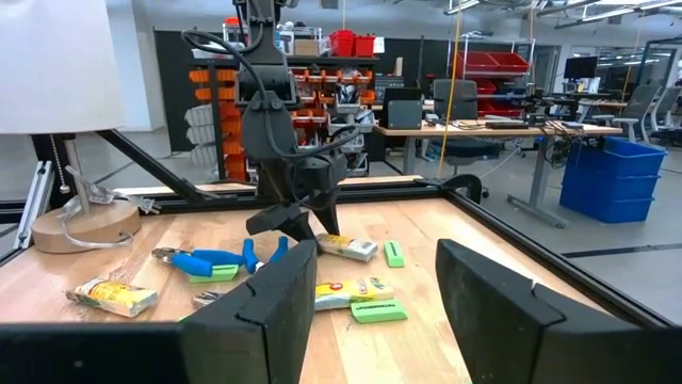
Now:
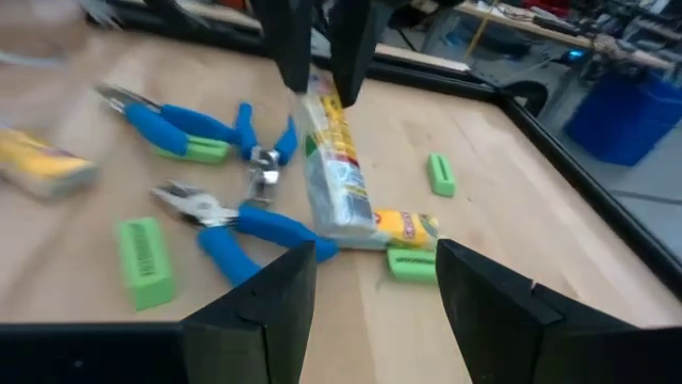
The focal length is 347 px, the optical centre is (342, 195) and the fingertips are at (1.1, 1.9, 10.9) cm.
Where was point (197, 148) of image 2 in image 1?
[218, 272]
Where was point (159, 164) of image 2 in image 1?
[195, 286]
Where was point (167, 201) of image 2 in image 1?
[203, 303]
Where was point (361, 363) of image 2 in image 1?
[336, 371]
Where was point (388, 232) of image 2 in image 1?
[348, 292]
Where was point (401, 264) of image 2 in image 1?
[360, 310]
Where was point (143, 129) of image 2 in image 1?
[183, 267]
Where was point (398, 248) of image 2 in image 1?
[357, 302]
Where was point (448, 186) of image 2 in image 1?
[398, 259]
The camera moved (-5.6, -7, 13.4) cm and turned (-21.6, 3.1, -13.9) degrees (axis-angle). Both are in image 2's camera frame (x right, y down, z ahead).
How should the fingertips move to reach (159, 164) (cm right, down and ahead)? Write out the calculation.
In image 1: (195, 286)
Lens distortion: small
Corrected for the turn = (195, 286) rotated by (21.6, -3.1, 13.9) degrees = (171, 114)
Disparity in y = 114 - 164 = -50 px
Pixels from centre = 114 - 195 = -81 px
Depth = (focal length · move down - pixels from centre · move ahead) / disparity = (347 · (-7) - (-81) · 13.4) / (-50) = (-2429 - (-1085.4)) / (-50) = -1343.6 / (-50) = 26.9 cm
Right of the camera ≈ -14.4 cm
Down from the camera ≈ -2.4 cm
Offset = (right, down, depth) - fingertips = (-14.4, -2.4, 26.9) - (1.1, 1.9, 10.9) = (-15.5, -4.3, 16.0) cm
Would closing now pinch that exact spot? no
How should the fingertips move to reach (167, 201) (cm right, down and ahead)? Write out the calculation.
In image 1: (203, 303)
Lens distortion: small
Corrected for the turn = (203, 303) rotated by (21.6, -3.1, 13.9) degrees = (178, 133)
Disparity in y = 133 - 201 = -68 px
Pixels from centre = 133 - 195 = -62 px
Depth = (focal length · move down - pixels from centre · move ahead) / disparity = (347 · (-7) - (-62) · 13.4) / (-68) = (-2429 - (-830.8)) / (-68) = -1598.2 / (-68) = 23.5 cm
Right of the camera = (x - centre x) · depth / focal length = (167 - 342) · 23.5 / 347 = -11.9 cm
Down from the camera = (y - centre y) · depth / focal length = (201 - 195) · 23.5 / 347 = 0.4 cm
Offset = (right, down, depth) - fingertips = (-11.9, 0.4, 23.5) - (1.1, 1.9, 10.9) = (-13.0, -1.5, 12.6) cm
Would closing now pinch that exact spot? no
